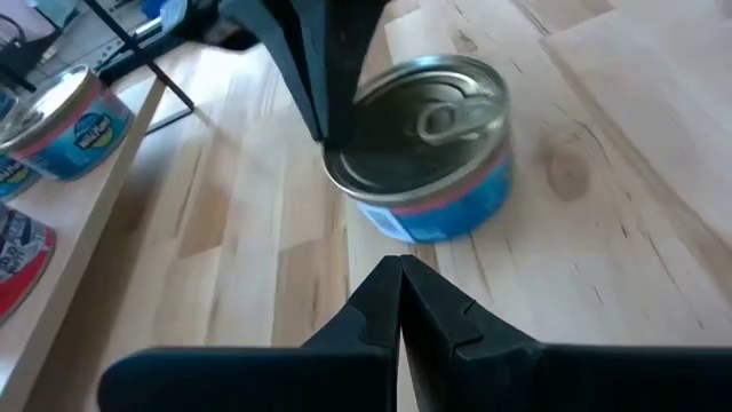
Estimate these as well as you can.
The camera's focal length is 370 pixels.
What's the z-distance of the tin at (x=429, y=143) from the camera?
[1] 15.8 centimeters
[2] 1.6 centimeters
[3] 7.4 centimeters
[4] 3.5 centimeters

1

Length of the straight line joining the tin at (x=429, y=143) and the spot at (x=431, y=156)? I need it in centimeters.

0.8 centimeters

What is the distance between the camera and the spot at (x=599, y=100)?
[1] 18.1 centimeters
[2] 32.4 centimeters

1

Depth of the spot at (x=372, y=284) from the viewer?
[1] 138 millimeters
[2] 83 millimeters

2

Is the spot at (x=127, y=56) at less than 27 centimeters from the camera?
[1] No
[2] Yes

1

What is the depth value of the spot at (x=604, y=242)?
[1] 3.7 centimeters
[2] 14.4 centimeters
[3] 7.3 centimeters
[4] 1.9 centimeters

2

